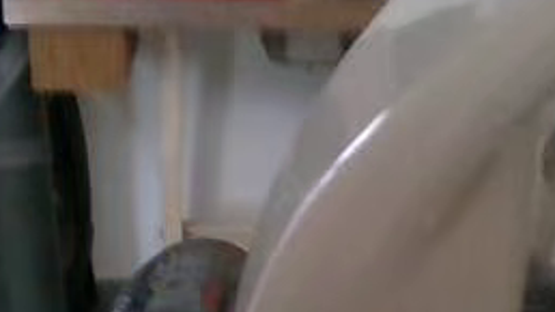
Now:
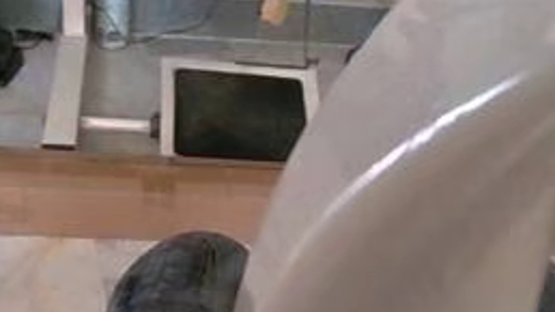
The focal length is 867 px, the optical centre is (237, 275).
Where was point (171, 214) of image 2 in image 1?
out of view
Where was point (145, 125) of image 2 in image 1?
out of view
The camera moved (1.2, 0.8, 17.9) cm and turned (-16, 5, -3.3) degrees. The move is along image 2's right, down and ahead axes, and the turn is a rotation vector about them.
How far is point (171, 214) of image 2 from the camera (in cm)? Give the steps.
Match in image 1: out of view, so can't triangulate
Depth ~ 115.6 cm
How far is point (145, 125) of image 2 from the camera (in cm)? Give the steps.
Match in image 1: out of view, so can't triangulate
Depth ~ 129.1 cm
